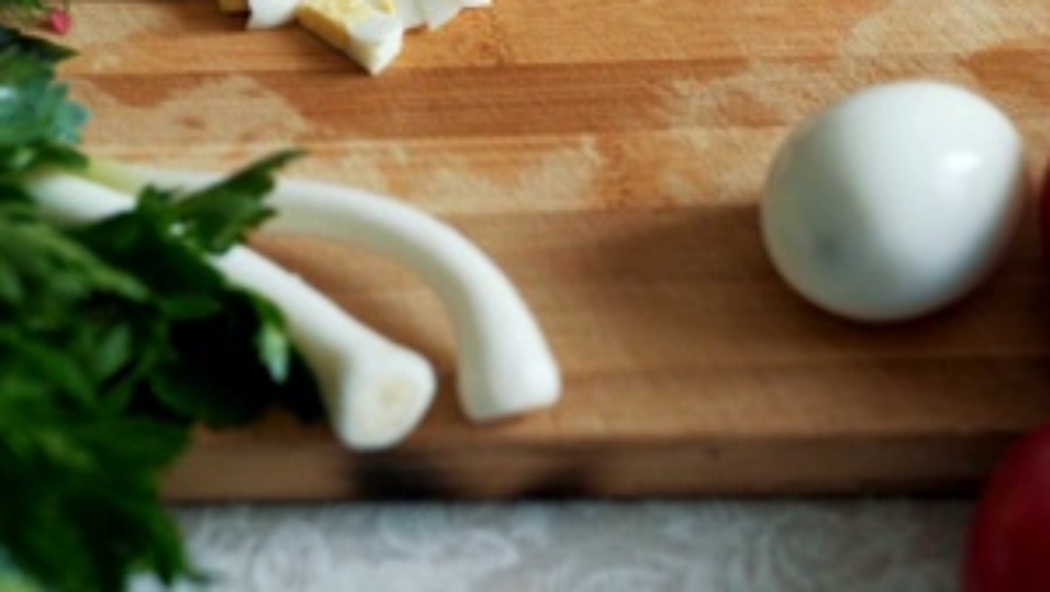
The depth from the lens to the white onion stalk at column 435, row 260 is 739 millimeters.
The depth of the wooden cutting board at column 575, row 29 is 807 millimeters.
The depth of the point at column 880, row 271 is 726 millimeters.
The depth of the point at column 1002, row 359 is 740 millimeters.
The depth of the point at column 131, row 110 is 791 millimeters.
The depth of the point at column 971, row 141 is 731 millimeters.
